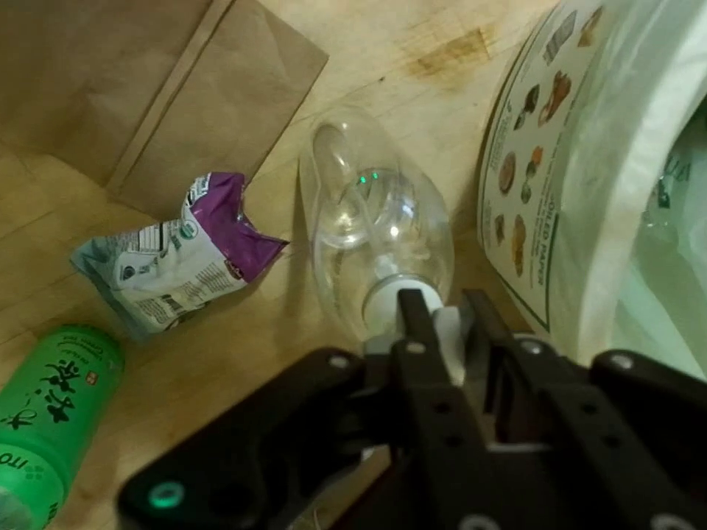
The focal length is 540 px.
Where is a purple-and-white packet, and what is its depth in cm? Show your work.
Position in the image: (165, 267)
Edges: (104, 299), (246, 218)
Size in the image = sqrt((246 - 104)**2 + (299 - 218)**2) = 163 px
Real size ~ 11.3 cm
Distance = focal length * real size / size in the image = 540 * 11.3 / 163 = 37.4 cm
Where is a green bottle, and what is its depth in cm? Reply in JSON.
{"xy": [8, 473], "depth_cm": 28.1}
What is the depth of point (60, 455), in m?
0.31
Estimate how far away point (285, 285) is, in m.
0.44
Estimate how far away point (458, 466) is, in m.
0.08
